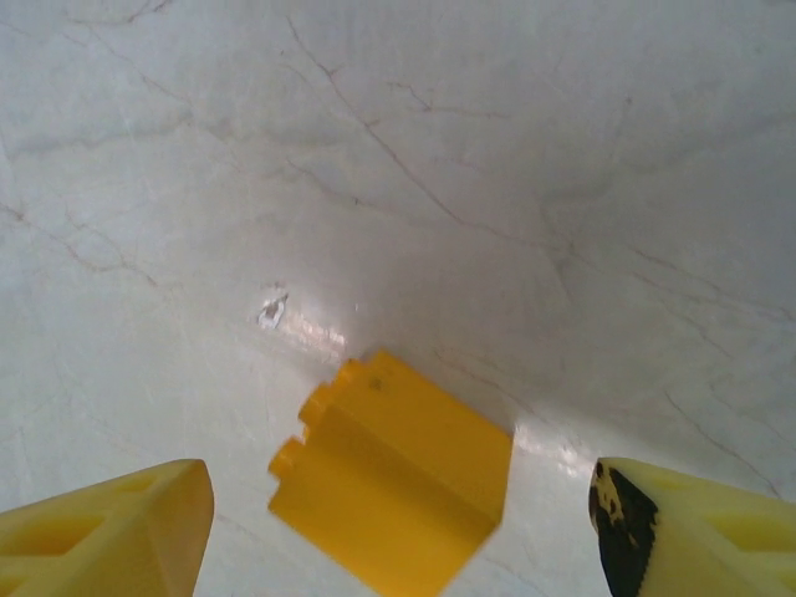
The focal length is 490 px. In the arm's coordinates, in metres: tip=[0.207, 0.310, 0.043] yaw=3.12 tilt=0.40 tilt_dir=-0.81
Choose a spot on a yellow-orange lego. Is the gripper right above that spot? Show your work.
Yellow-orange lego: at (393, 479)
Spot straight below the gripper: (400, 484)
Error right in the picture ≈ -0.001 m
Error up in the picture ≈ 0.001 m
Picture right, in the arm's axes = (cos(yaw), sin(yaw)) = (cos(3.12), sin(3.12)) = (-1.000, 0.022)
Picture up, in the arm's axes = (-sin(yaw), cos(yaw)) = (-0.022, -1.000)
Move = error right × picture right + error up × picture up = -0.001 × (-1.000, 0.022) + 0.001 × (-0.022, -1.000) = (0.001, -0.001) m
Goal = tip + move = (0.207, 0.310) + (0.001, -0.001) = (0.208, 0.309) m
Distance to move = √(0.001² + (-0.001)²) = 0.001 m
Lined up (within 0.02 m)? 0.001 < 0.02, so yes
